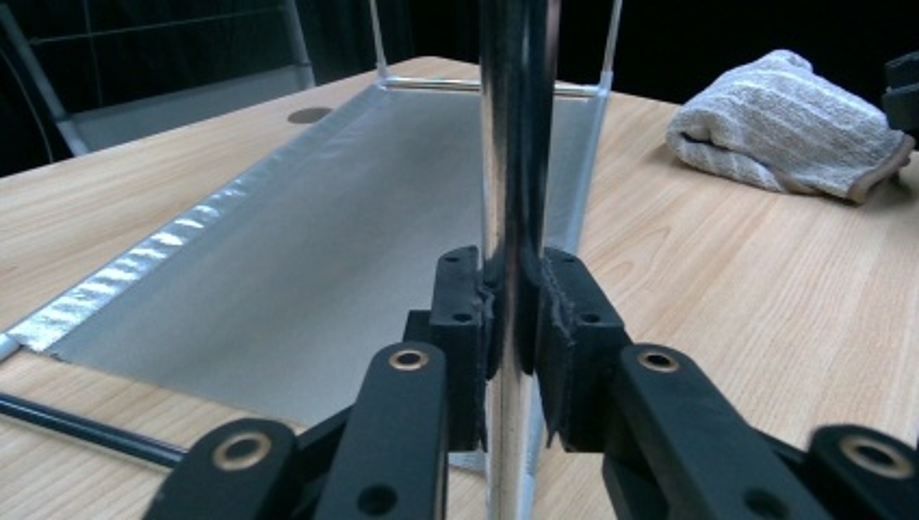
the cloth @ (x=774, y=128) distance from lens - 31.9 cm
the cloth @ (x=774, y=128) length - 12.3 cm
